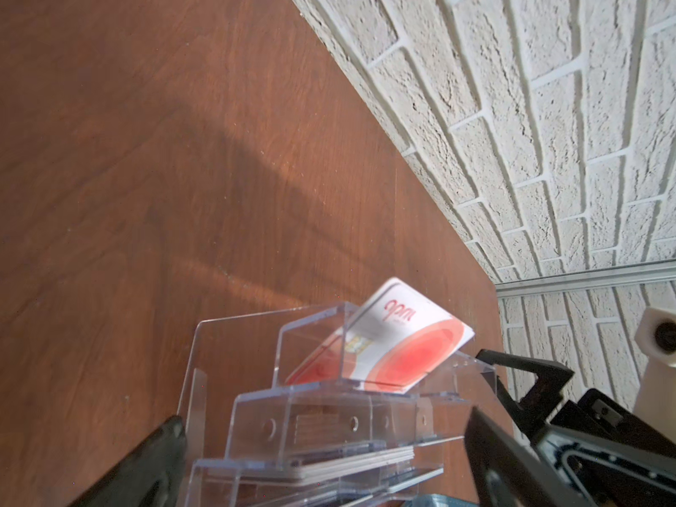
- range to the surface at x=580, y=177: 46.7 centimetres.
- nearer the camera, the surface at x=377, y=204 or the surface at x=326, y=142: The surface at x=326, y=142.
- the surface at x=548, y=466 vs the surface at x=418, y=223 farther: The surface at x=418, y=223.
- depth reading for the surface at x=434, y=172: 47.0 centimetres.
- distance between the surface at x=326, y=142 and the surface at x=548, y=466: 27.3 centimetres.
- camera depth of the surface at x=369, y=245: 30.8 centimetres.
